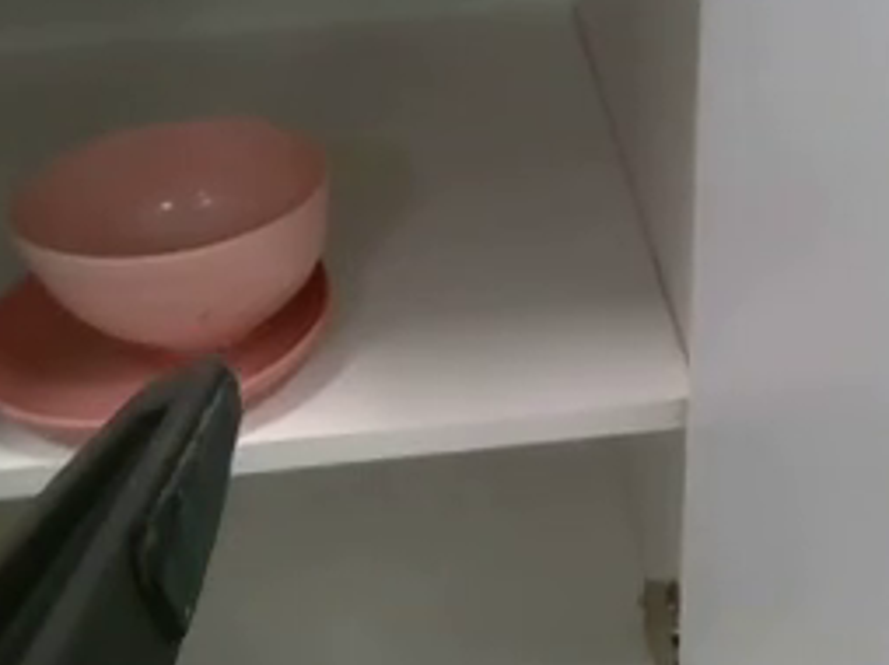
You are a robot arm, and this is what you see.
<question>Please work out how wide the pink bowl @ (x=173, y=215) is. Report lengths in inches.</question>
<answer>5.4</answer>
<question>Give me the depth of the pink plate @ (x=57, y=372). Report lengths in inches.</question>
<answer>20.2</answer>
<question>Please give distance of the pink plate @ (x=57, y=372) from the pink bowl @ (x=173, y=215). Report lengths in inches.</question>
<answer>4.2</answer>
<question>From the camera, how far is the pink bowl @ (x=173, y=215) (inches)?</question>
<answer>22.6</answer>
